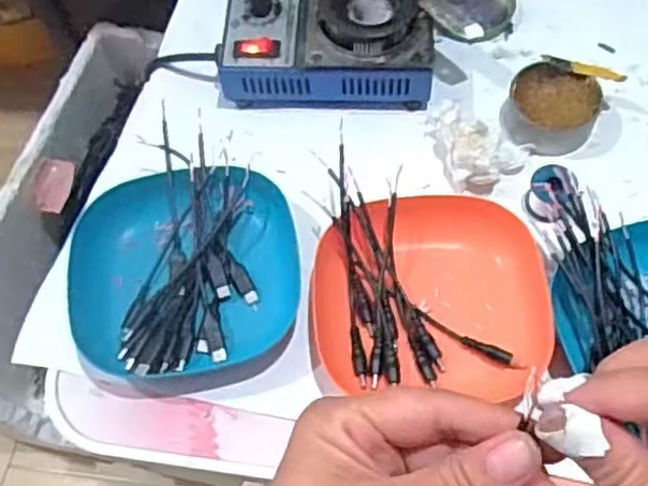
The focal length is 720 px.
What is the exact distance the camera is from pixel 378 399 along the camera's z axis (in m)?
0.252

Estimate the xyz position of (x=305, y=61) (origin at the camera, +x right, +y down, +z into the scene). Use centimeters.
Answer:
(-1.1, -12.4, 50.9)

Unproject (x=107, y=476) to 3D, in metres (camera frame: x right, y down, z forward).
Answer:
(-0.271, 0.299, 0.918)

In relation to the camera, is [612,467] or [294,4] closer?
[612,467]

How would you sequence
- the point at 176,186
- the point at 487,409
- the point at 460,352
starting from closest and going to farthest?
the point at 487,409
the point at 460,352
the point at 176,186

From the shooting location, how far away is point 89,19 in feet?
3.372

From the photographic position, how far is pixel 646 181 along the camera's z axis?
0.491m

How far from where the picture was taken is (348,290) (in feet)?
1.483

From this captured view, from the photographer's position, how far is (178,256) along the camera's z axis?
0.468 metres

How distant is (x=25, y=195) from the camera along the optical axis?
89.3 cm

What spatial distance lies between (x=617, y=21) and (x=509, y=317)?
0.279 meters

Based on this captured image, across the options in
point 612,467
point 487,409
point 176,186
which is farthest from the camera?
point 176,186

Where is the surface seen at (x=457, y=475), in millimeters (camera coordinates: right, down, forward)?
(45, 77, 232)

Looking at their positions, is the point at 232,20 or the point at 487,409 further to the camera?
the point at 232,20

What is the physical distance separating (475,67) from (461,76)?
0.015m

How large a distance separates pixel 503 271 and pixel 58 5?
0.818 metres

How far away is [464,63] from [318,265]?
0.215m

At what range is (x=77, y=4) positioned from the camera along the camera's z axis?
1.014 metres

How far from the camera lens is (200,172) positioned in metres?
0.474

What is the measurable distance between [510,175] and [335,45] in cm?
15.2

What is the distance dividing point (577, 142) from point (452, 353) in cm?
18.9

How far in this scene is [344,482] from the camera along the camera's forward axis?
0.237 m

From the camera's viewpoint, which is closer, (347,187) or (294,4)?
(347,187)
